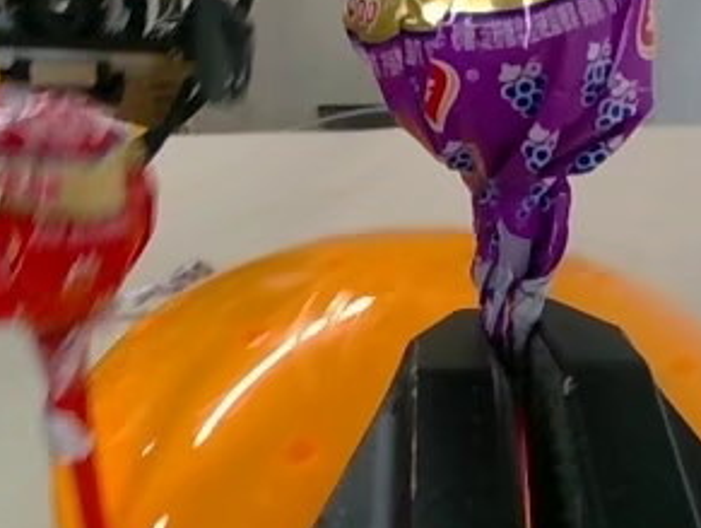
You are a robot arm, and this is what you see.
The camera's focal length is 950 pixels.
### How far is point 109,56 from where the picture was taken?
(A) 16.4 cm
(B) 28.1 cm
(B) 28.1 cm

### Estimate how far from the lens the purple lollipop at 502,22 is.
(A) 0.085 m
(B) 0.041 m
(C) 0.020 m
(A) 0.085 m

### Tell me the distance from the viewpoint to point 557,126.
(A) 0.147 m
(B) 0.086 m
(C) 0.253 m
(B) 0.086 m

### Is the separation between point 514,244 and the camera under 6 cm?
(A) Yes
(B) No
(B) No

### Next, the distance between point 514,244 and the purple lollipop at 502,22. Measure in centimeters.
2.1 cm

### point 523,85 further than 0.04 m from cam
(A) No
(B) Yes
(B) Yes

